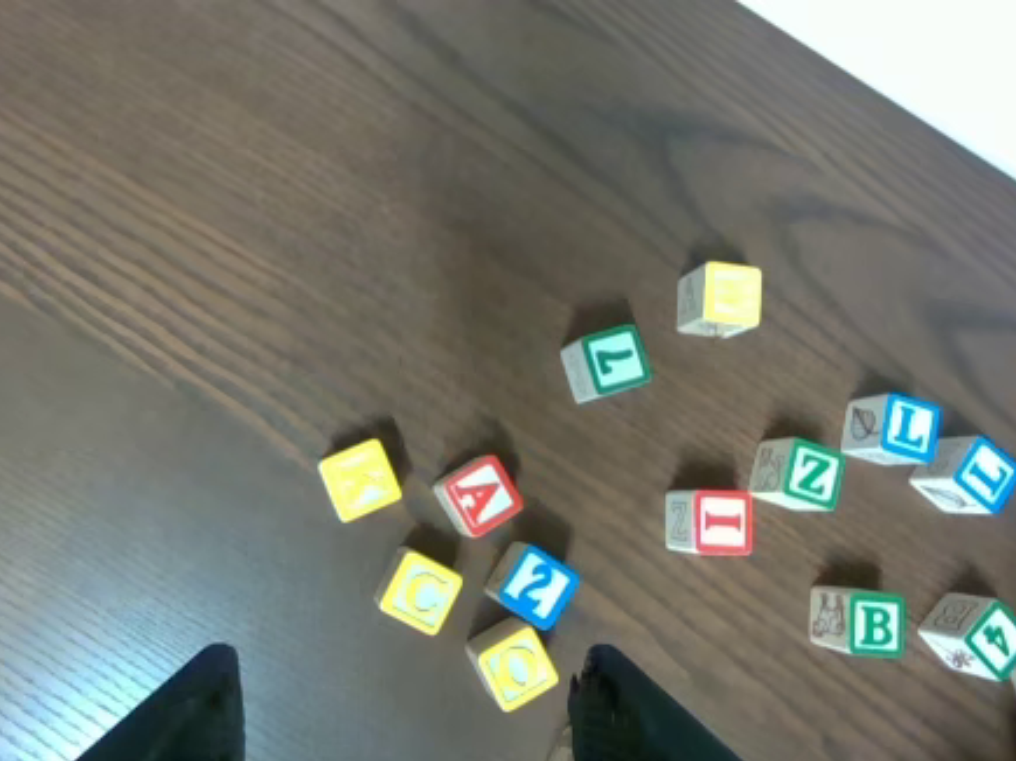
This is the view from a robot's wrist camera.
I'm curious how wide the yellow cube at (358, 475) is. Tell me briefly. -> Maybe 3.0 centimeters.
